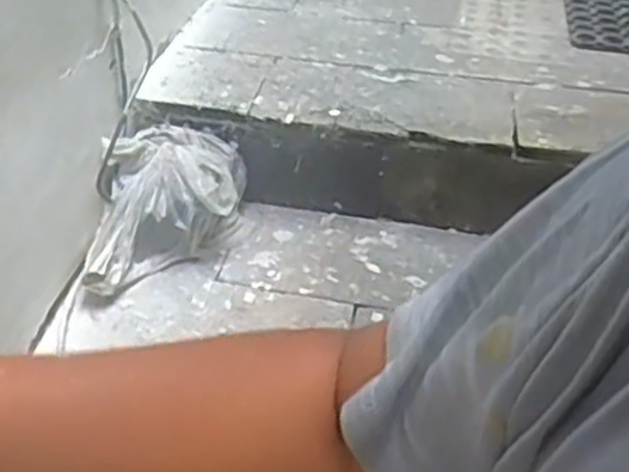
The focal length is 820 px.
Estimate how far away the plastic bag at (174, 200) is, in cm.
89.3
